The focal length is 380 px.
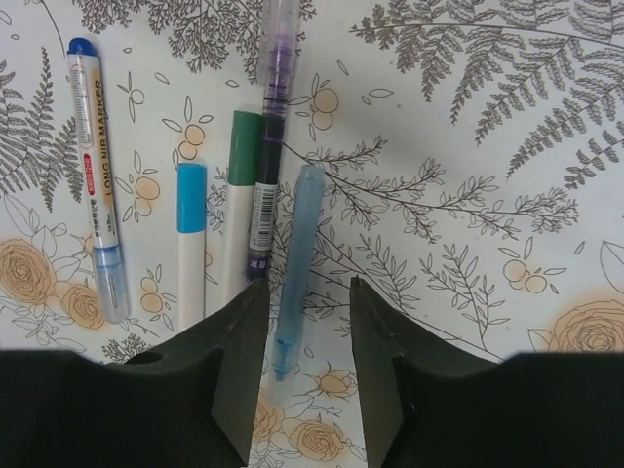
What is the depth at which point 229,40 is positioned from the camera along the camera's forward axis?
0.515ft

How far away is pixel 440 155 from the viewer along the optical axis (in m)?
0.153

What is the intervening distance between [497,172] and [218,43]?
0.410 ft

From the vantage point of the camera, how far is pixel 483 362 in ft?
0.249

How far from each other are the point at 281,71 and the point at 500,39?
82 millimetres

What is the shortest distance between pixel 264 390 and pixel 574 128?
18.3 cm

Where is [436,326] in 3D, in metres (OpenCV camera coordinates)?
(0.056, 0.040, 0.173)

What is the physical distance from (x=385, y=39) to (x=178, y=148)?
0.100 metres

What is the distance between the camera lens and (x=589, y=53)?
0.133 meters

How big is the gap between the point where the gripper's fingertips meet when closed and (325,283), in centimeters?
3.0

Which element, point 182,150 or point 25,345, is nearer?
point 182,150

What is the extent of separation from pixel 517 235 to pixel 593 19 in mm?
79

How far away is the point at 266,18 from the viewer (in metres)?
0.149

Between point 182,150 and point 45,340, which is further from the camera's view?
point 45,340

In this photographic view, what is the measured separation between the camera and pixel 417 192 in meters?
0.158

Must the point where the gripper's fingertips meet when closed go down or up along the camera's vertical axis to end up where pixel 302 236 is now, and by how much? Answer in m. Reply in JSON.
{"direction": "up", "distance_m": 0.020}

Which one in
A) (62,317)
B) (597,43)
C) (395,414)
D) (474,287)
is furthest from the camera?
(62,317)

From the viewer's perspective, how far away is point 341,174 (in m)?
0.163

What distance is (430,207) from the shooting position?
6.26 inches

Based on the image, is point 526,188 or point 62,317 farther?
point 62,317

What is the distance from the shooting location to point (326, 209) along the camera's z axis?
16.8cm

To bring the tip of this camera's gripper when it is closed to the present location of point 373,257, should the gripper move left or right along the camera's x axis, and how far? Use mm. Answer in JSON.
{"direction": "right", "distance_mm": 29}

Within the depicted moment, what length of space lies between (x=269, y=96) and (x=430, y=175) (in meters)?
0.072

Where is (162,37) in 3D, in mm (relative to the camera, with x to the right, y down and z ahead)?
(-64, -86, 162)

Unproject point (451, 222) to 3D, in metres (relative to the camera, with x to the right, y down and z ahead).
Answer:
(0.058, -0.006, 0.159)

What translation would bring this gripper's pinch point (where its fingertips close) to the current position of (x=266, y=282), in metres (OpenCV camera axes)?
(-0.016, -0.003, -0.005)

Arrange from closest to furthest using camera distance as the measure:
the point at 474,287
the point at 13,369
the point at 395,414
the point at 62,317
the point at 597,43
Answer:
1. the point at 13,369
2. the point at 395,414
3. the point at 597,43
4. the point at 474,287
5. the point at 62,317
